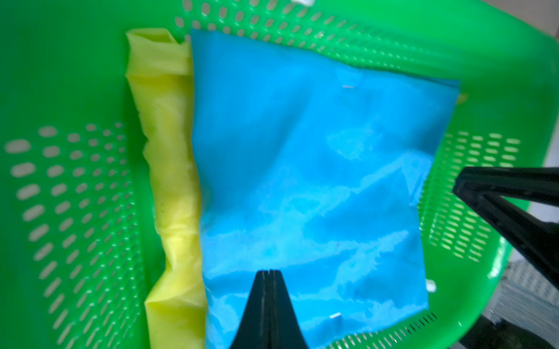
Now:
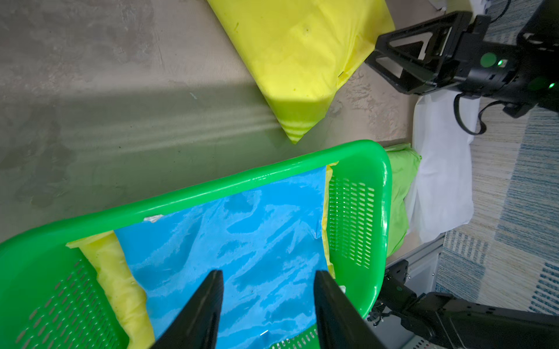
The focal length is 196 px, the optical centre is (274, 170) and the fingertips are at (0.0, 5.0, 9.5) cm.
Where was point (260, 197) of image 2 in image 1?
[378, 97]
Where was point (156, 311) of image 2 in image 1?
[211, 232]
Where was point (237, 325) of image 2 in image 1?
[310, 288]
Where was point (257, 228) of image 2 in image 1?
[357, 153]
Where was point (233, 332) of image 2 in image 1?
[303, 299]
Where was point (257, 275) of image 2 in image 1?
[344, 224]
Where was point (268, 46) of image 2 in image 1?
out of view
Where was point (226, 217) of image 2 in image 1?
[332, 111]
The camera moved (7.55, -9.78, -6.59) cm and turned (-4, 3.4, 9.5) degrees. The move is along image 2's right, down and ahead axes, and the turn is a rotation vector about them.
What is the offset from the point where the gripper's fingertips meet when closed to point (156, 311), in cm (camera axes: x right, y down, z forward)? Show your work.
Match in image 1: (211, 232)
Lens distortion: small
Without the rotation = (211, 232) rotated by (4, -3.4, -9.5) degrees = (210, 229)
Disparity in y = 229 − 311 = -82 px
Pixels from centre = 229 − 170 = 59 px
Depth = (focal length × move down − pixels from centre × move ahead) / disparity = (196 × (-9.78) − 59 × (-6.59)) / (-82) = (-1916.88 − (-388.81)) / (-82) = -1528.07 / (-82) = 18.6 cm
Right of the camera ≈ -11.1 cm
Down from the camera ≈ 12.5 cm
From the fingertips = (right, down, depth) − fingertips = (-11.1, 12.5, 18.6) − (0.0, 5.0, 9.5) = (-11.1, 7.5, 9.1) cm
Between the fingers? no
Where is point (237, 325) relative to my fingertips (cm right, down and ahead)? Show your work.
Match in image 1: (310, 288)
Lens distortion: small
Without the rotation = (310, 288) rotated by (4, -3.4, -9.5) degrees = (314, 263)
Disparity in x = 314 − 237 = 77 px
Pixels from centre = 314 − 274 = 40 px
Depth = (focal length × move right − pixels from centre × move ahead) / disparity = (196 × 7.55 − 40 × (-6.59)) / 77 = (1479.8 − (-263.6)) / 77 = 1743.4 / 77 = 22.6 cm
Right of the camera ≈ -4.2 cm
Down from the camera ≈ 16.8 cm
From the fingertips = (right, down, depth) − fingertips = (-4.2, 16.8, 22.6) − (0.0, 5.0, 9.5) = (-4.2, 11.8, 13.1) cm
Between the fingers? no
